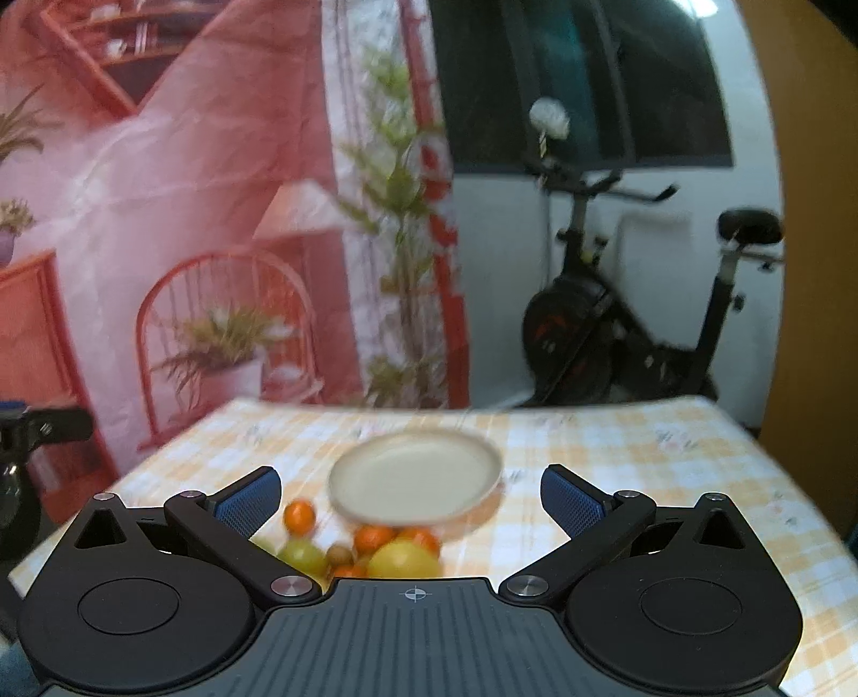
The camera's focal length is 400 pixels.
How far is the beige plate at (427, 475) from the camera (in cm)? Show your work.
Physical size ~ 19.2 cm
Opposite edges: (328, 481), (501, 474)
Apparent size = sqrt((501 - 328)**2 + (481 - 474)**2) = 173 px
Distance from the camera = focal length * physical size / apparent size = 400 * 19.2 / 173 = 44.4 cm
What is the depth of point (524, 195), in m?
1.588
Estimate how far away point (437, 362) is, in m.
1.163
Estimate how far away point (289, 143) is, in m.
0.759
